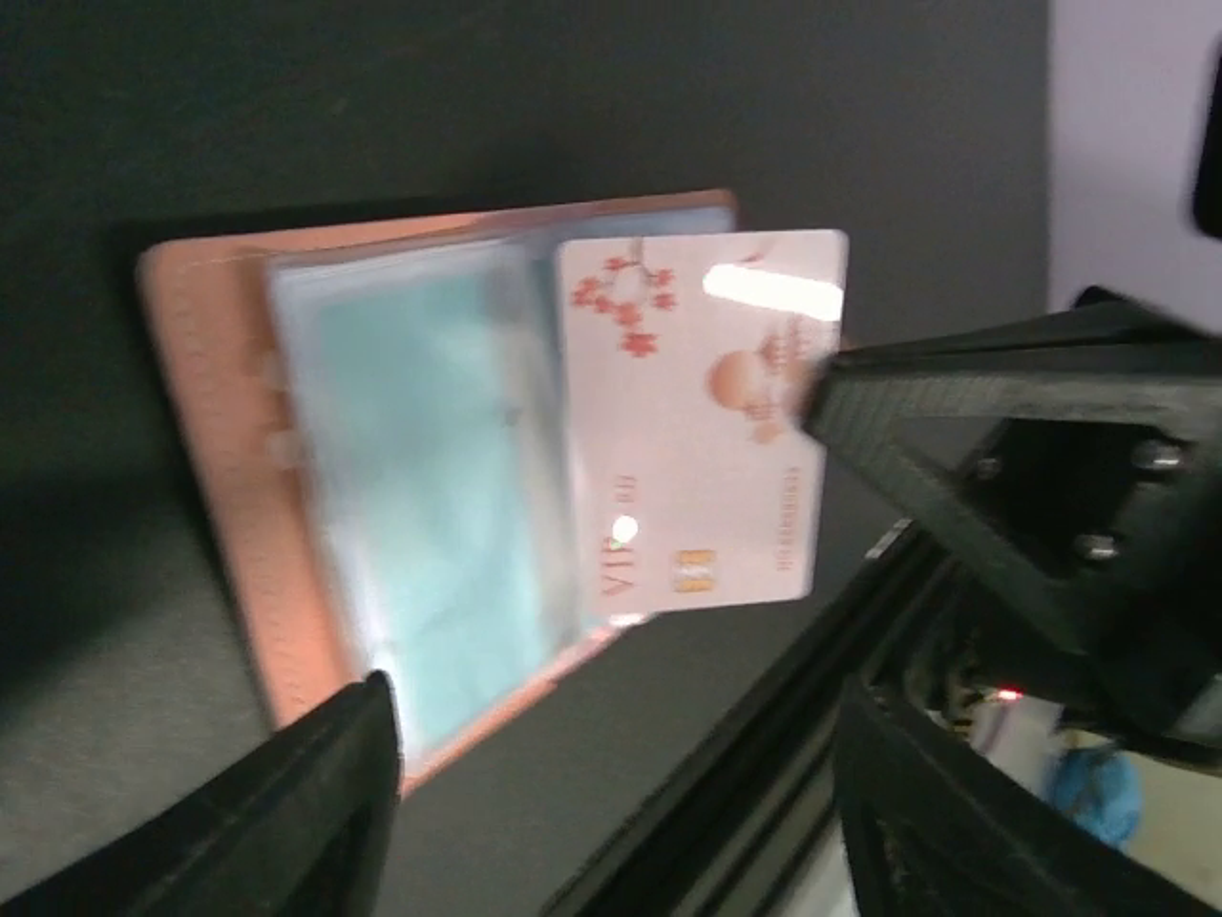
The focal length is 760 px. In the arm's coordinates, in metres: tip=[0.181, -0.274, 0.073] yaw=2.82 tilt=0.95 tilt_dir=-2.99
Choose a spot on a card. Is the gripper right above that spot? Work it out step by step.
Card: at (697, 335)
Spot straight below the gripper: (366, 638)
Offset right in the image ~ 0.052 m
Offset up in the image ~ 0.054 m
Image right, in the arm's axes = (cos(yaw), sin(yaw)) = (cos(2.82), sin(2.82)) = (-0.949, 0.316)
Image up, in the arm's axes = (-sin(yaw), cos(yaw)) = (-0.316, -0.949)
Move = offset right * image right + offset up * image up = 0.052 * (-0.949, 0.316) + 0.054 * (-0.316, -0.949) = (-0.066, -0.035) m
Goal = tip + move = (0.181, -0.274) + (-0.066, -0.035) = (0.115, -0.309) m
Length of the move = sqrt((-0.066)**2 + (-0.035)**2) = 0.075 m
Lined up (within 0.02 m)? 0.075 >= 0.02, so no
